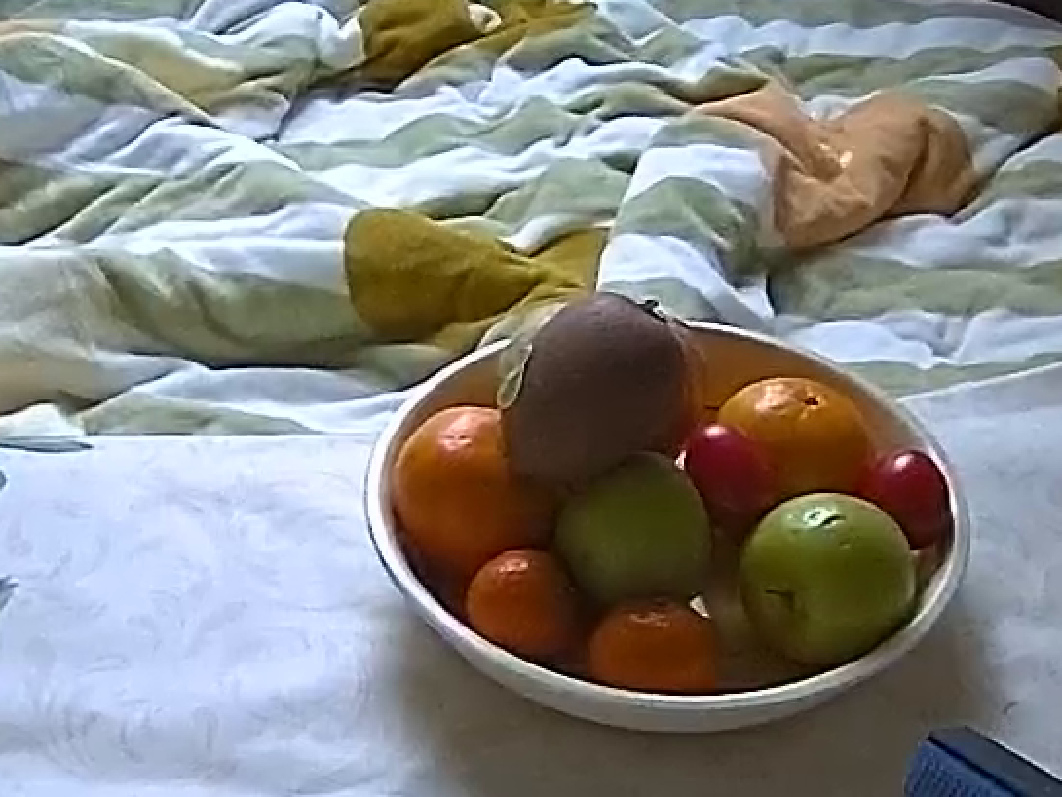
Does the brown kiwi measure more than 5 in in width? Return a boolean.
Answer:
false
In the picture, does the path from the white bowl @ (905, 626) to the brown kiwi go down or up?
Answer:
up
With respect to the white bowl @ (905, 626), is the brown kiwi on the right or the left as seen in the photo?
Answer:
left
